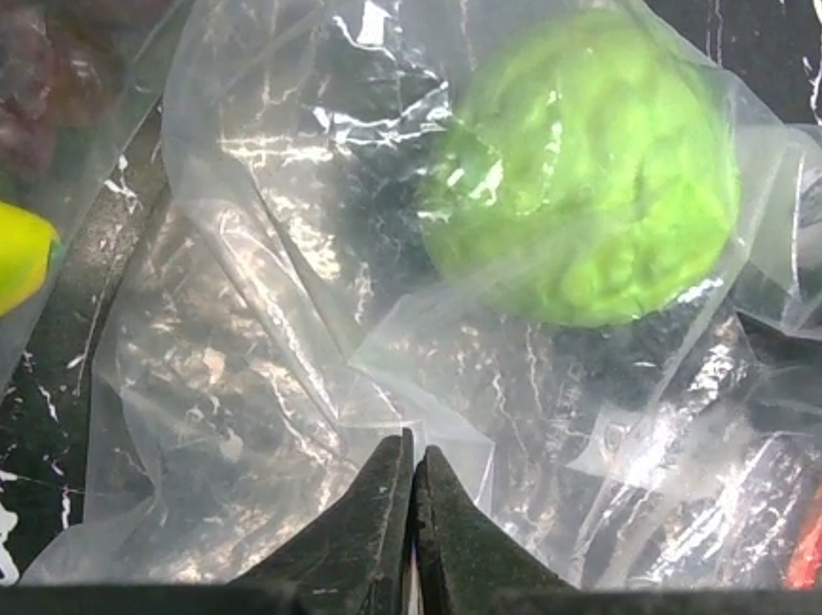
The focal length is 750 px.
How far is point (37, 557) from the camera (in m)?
0.17
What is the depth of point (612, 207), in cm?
17.4
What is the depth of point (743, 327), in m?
0.27
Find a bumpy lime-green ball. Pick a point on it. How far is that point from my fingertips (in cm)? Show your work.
Where the fingertips would meet: pixel (412, 458), depth ≈ 14.9 cm
Bumpy lime-green ball: pixel (579, 188), depth ≈ 17.3 cm
Forward = object depth - fingertip depth = 17.3 - 14.9 = 2.4 cm
Right of the fingertips ≈ 3.9 cm
Down from the fingertips ≈ -5.9 cm
Distance = √(forward² + right² + down²) = √(2.4² + 3.9² + (-5.9)²) = 7.5 cm
